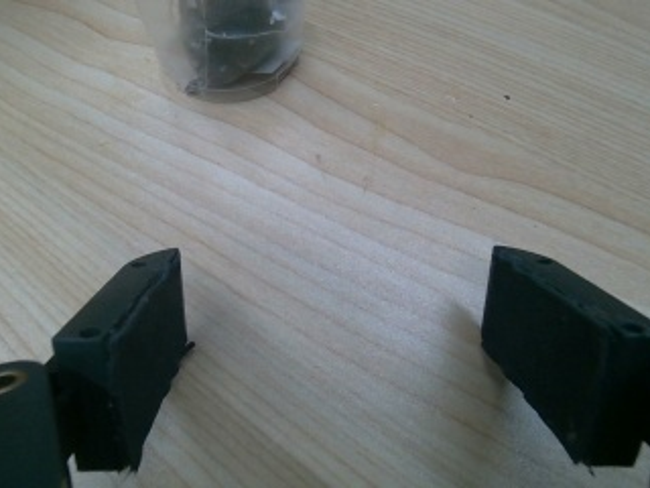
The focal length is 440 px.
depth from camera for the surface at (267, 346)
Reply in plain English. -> Roughly 103mm.
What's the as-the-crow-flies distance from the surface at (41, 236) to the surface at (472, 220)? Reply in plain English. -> My estimate is 117mm.
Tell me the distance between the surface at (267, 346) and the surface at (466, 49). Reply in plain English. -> Looks like 127mm.
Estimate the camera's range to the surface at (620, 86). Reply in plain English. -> Looks like 154mm.
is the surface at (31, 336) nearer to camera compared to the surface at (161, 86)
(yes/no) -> Yes
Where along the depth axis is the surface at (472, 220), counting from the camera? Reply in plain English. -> Estimated at 124mm.
